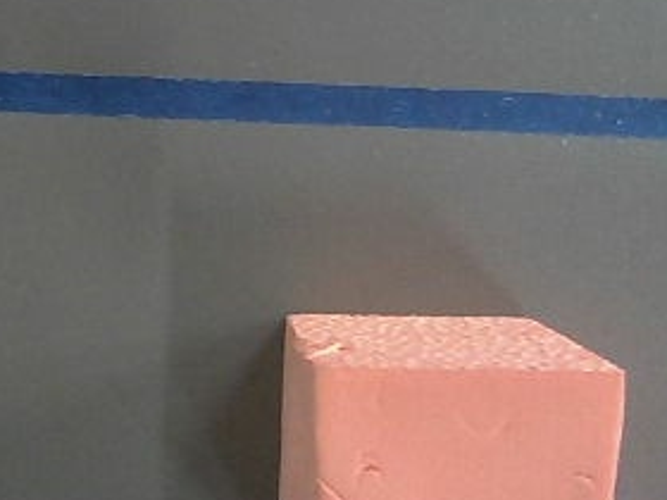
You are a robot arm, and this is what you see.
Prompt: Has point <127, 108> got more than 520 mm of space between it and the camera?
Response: nope

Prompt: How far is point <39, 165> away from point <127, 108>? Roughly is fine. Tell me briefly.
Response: The Euclidean distance from point <39, 165> to point <127, 108> measures 26 mm.

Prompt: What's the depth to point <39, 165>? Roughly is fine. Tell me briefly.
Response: The camera is separated from point <39, 165> by 263 mm.

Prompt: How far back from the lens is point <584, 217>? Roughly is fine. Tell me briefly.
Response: The image puts point <584, 217> at a depth of 282 mm.

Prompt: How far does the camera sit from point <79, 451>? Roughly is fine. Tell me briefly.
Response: The z-distance from the camera to point <79, 451> is 272 mm.

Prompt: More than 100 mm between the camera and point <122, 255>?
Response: yep

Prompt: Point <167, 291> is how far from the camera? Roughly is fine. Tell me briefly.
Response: The depth of point <167, 291> is 271 mm.

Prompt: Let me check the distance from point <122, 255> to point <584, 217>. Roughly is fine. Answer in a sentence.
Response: The actual distance between point <122, 255> and point <584, 217> is close to 114 mm.

